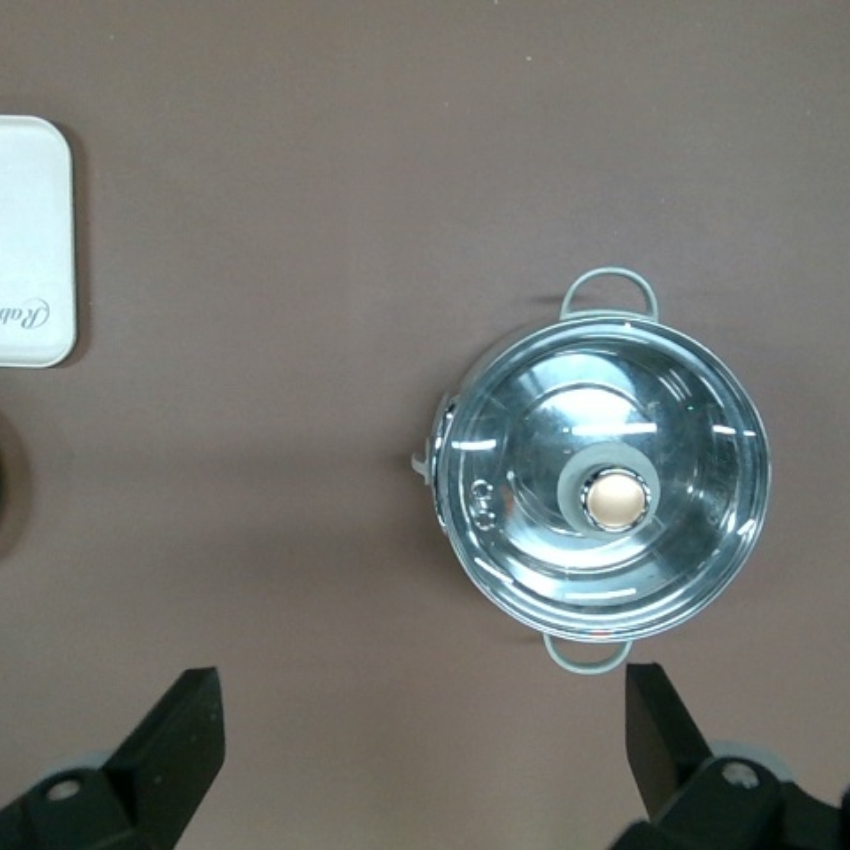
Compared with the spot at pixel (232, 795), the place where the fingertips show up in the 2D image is higher.
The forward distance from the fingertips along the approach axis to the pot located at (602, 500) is 28.3 cm.
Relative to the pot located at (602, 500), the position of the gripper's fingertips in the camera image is lower.
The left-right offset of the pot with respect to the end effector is 10.0 cm right.
